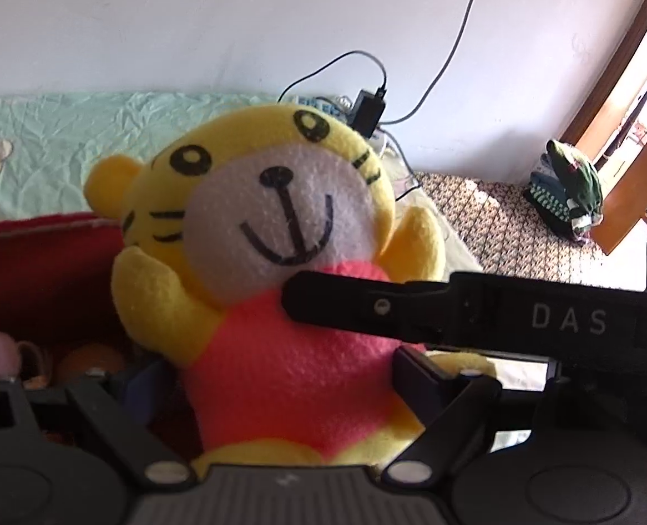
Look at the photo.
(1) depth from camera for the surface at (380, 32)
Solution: The surface at (380, 32) sits about 69.2 centimetres away.
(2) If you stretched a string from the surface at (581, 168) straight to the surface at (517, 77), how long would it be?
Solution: I'd say 33.0 centimetres.
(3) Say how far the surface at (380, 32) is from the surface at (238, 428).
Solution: I get 76.6 centimetres.
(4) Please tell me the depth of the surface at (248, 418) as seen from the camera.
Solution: 11.4 centimetres, roughly.
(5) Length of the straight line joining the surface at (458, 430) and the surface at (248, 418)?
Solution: Estimated: 6.3 centimetres.
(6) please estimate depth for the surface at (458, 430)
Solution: Approximately 7.5 centimetres.
